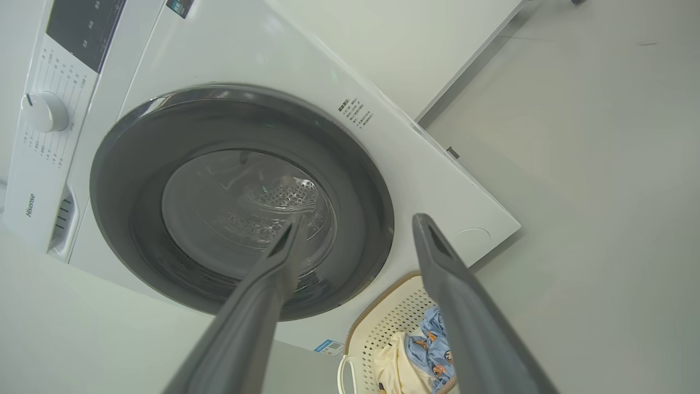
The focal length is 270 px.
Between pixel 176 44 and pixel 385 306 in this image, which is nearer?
pixel 176 44

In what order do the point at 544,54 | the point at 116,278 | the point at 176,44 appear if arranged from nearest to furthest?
the point at 176,44
the point at 116,278
the point at 544,54

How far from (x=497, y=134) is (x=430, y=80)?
14.20 inches

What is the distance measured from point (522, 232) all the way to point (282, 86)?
0.53 meters

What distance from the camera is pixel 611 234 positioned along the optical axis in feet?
1.36

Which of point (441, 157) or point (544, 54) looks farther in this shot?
point (544, 54)

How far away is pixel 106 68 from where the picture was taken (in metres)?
0.32

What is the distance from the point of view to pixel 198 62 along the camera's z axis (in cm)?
32.0

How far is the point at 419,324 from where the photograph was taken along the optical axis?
608 millimetres

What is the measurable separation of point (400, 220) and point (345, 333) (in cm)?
35.4

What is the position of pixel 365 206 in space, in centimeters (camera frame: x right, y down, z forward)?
(2.5, -1.4, 41.4)

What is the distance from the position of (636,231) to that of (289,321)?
0.66 m

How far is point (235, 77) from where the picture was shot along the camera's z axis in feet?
1.10

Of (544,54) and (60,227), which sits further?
(544,54)

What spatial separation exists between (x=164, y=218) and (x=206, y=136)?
18.2 cm

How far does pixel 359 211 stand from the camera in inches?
16.72

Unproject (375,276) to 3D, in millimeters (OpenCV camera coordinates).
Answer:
(50, 115, 501)

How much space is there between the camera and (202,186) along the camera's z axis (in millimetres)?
442

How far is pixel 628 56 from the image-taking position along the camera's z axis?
20.62 inches

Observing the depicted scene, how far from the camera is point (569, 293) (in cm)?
42.7

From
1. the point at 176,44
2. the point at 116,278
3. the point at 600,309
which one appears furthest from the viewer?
the point at 116,278

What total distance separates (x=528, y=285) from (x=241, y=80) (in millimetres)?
579

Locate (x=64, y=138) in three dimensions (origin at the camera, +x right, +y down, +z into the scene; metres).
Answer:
(-0.412, -0.111, 0.368)
